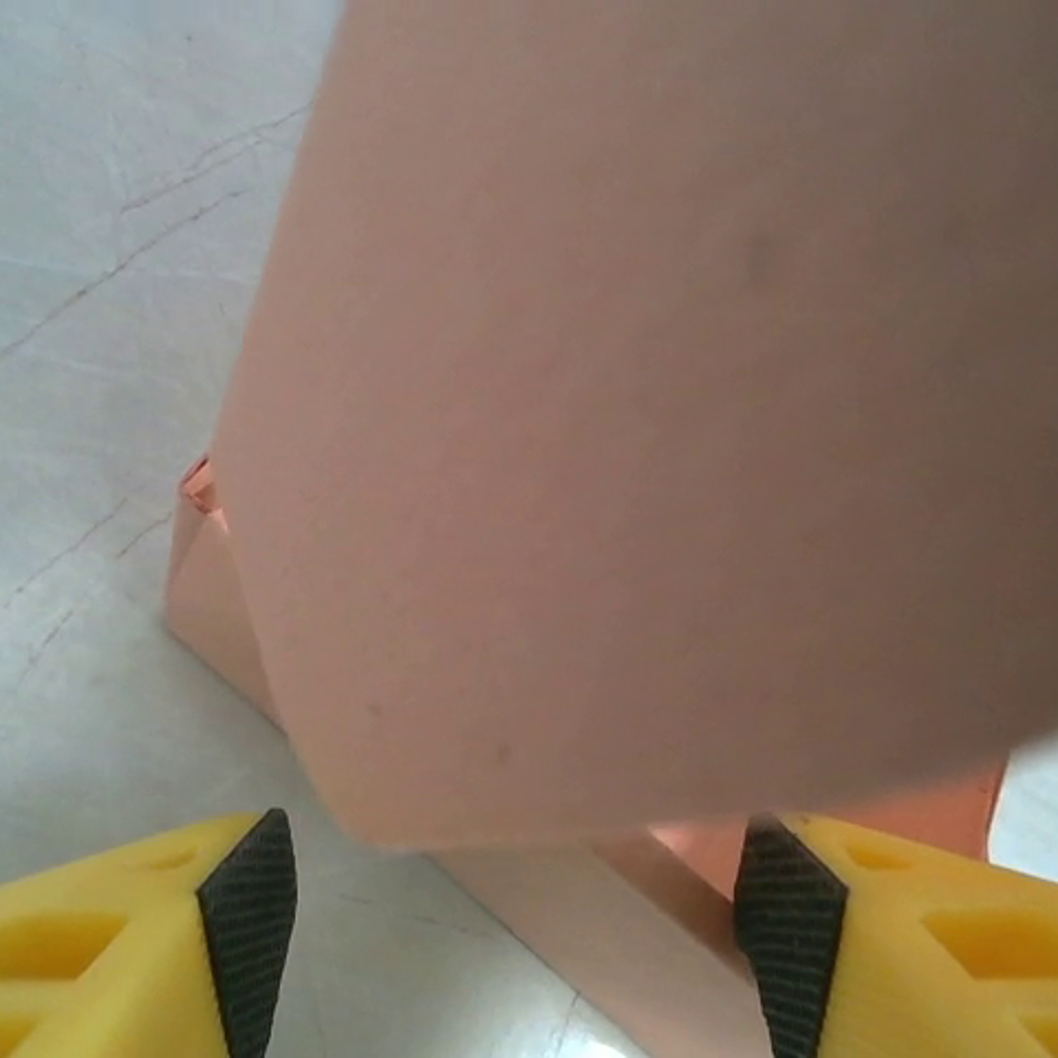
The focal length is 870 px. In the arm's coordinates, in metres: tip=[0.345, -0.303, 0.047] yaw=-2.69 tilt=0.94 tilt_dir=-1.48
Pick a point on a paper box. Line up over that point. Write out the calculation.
Paper box: at (624, 915)
Going straight down, the gripper lands at: (417, 868)
Gap right in the picture ≈ 0.014 m
Gap up in the picture ≈ -0.006 m
Picture right, in the arm's axes = (cos(yaw), sin(yaw)) = (cos(-2.69), sin(-2.69)) = (-0.900, -0.436)
Picture up, in the arm's axes = (-sin(yaw), cos(yaw)) = (0.436, -0.900)
Move = gap right · picture right + gap up · picture up = 0.014 · (-0.900, -0.436) + (-0.006) · (0.436, -0.900) = (-0.015, -0.001) m
Goal = tip + move = (0.345, -0.303) + (-0.015, -0.001) = (0.330, -0.304) m
Length of the move = √((-0.015)² + (-0.001)²) = 0.015 m
Already lined up (within 0.02 m)? 0.015 < 0.02, so yes
